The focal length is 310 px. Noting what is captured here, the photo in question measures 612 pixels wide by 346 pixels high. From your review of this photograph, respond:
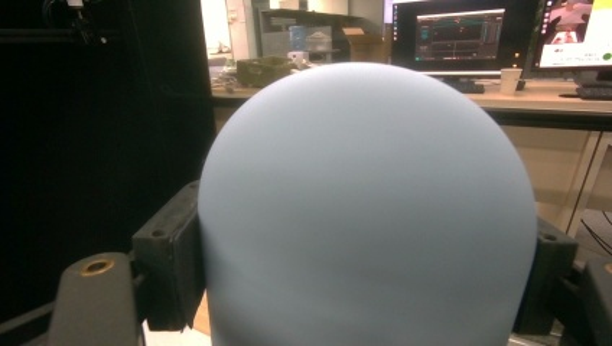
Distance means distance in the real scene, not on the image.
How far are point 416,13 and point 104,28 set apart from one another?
1.348 metres

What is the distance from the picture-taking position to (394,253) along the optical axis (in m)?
0.061

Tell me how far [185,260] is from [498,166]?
0.071m

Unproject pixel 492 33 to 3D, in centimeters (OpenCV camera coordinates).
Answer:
(85.0, -63.4, 140.4)

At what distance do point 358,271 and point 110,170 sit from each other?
1400mm

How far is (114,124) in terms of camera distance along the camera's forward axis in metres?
1.216

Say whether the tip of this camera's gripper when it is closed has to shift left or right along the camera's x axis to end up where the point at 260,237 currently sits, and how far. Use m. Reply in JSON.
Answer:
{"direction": "left", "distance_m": 0.018}

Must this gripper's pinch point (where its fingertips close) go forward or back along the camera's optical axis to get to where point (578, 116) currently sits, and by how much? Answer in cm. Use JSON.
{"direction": "forward", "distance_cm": 63.4}

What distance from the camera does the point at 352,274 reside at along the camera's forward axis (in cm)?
6.2

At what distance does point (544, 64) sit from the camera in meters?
1.360

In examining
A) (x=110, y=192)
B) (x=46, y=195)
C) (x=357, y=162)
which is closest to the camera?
(x=357, y=162)

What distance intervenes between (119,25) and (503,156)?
1407mm

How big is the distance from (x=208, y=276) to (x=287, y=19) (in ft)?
13.065

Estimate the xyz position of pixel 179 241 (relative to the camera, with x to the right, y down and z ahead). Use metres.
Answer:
(-0.028, 0.015, 0.070)

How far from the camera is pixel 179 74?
4.074ft

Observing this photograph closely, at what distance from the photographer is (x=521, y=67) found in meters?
1.402

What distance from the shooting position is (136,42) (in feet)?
3.797

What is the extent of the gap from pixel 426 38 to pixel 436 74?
183 mm

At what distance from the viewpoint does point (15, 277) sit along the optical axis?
102.4 centimetres

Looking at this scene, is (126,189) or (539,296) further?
(126,189)

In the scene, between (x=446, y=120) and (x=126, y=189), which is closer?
(x=446, y=120)

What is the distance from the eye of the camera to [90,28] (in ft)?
3.471

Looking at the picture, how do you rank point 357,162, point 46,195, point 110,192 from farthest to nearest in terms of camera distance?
1. point 110,192
2. point 46,195
3. point 357,162

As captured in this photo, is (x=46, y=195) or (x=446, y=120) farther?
(x=46, y=195)

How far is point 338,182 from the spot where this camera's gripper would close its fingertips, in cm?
5.1

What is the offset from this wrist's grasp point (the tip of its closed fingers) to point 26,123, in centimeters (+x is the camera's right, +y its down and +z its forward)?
(-90.8, -17.3, 89.3)

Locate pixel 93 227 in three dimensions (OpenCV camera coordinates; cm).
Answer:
(-81.9, 20.6, 120.3)
